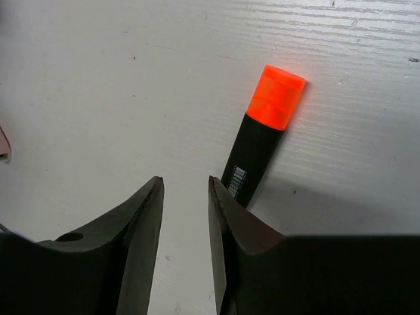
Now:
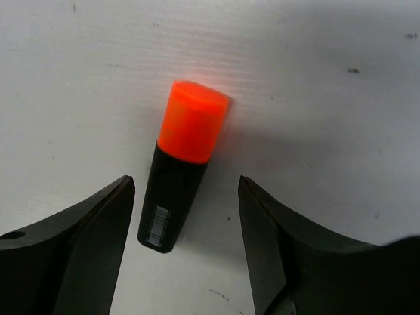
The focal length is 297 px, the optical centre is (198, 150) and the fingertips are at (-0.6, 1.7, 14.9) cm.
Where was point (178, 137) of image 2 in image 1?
[263, 105]
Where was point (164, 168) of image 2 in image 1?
[248, 133]
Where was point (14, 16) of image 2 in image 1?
[165, 24]
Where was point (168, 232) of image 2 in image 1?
[242, 193]
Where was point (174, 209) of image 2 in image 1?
[250, 170]
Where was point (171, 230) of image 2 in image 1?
[245, 192]
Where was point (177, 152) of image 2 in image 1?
[261, 118]
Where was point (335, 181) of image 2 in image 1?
[395, 161]
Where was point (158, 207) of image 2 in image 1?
[237, 168]
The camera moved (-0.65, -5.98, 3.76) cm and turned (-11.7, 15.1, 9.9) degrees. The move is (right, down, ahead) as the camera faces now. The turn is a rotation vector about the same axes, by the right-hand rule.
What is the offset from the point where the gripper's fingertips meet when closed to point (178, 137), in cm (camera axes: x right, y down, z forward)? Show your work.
In image 1: (263, 105)
Lens distortion: small
Without the rotation = (263, 105) rotated by (11.7, -15.1, -9.9) degrees = (171, 37)
Disparity in y = 37 − 137 = -100 px
Pixels from centre = 37 − 150 = -113 px
Depth = (focal length × move down − pixels from centre × move ahead) / disparity = (297 × (-5.98) − (-113) × 3.76) / (-100) = (-1776.06 − (-424.88)) / (-100) = -1351.18 / (-100) = 13.5 cm
Right of the camera = (x − centre x) × depth / focal length = (178 − 198) × 13.5 / 297 = -0.9 cm
Down from the camera = (y − centre y) × depth / focal length = (137 − 150) × 13.5 / 297 = -0.6 cm
Offset = (right, down, depth) − fingertips = (-0.9, -0.6, 13.5) − (-0.6, 1.7, 14.9) = (-0.3, -2.3, -1.4) cm
Between the fingers? no
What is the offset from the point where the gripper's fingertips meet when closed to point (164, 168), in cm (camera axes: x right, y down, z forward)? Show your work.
In image 1: (248, 133)
Lens distortion: small
Without the rotation = (248, 133) rotated by (11.7, -15.1, -9.9) degrees = (160, 69)
Disparity in y = 69 − 168 = -99 px
Pixels from centre = 69 − 150 = -81 px
Depth = (focal length × move down − pixels from centre × move ahead) / disparity = (297 × (-5.98) − (-81) × 3.76) / (-99) = (-1776.06 − (-304.56)) / (-99) = -1471.5 / (-99) = 14.9 cm
Right of the camera = (x − centre x) × depth / focal length = (164 − 198) × 14.9 / 297 = -1.7 cm
Down from the camera = (y − centre y) × depth / focal length = (168 − 150) × 14.9 / 297 = 0.9 cm
Offset = (right, down, depth) − fingertips = (-1.7, 0.9, 14.9) − (-0.6, 1.7, 14.9) = (-1.1, -0.8, 0.0) cm
Between the fingers? maybe
